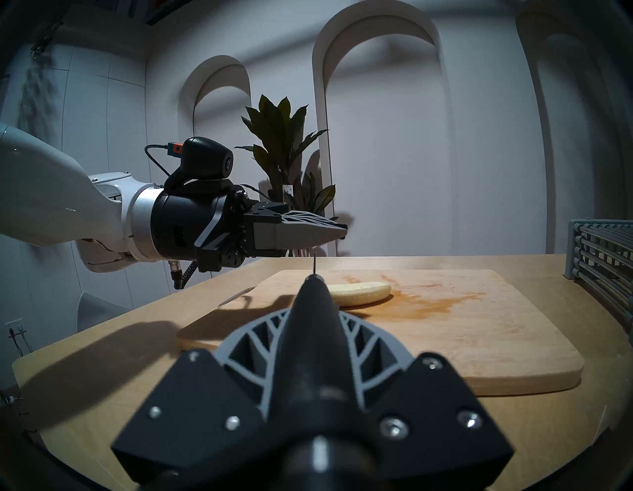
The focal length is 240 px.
Between the pale peeled banana at (x=359, y=293) and the light-wood cutting board at (x=480, y=343), the one lying at greater depth is the pale peeled banana.
When the spot at pixel (x=209, y=18) and the spot at pixel (x=466, y=36) are compared by camera distance, the farther is the spot at pixel (x=209, y=18).
Going straight from the light-wood cutting board at (x=480, y=343) to the pale peeled banana at (x=359, y=293) covers 0.4 ft.
Measured point to point, the spot at pixel (x=191, y=122) and the spot at pixel (x=458, y=71) are 7.1 ft apart.
Going straight from the spot at pixel (x=327, y=102) to the spot at pixel (x=351, y=114) covers 0.7 ft.
The spot at pixel (x=209, y=18) and the spot at pixel (x=466, y=36) are 6.6 ft apart.
In this image, the depth of the spot at pixel (x=327, y=102) is roughly 5.4 ft.
The spot at pixel (x=191, y=122) sits 6.8 ft from the camera.
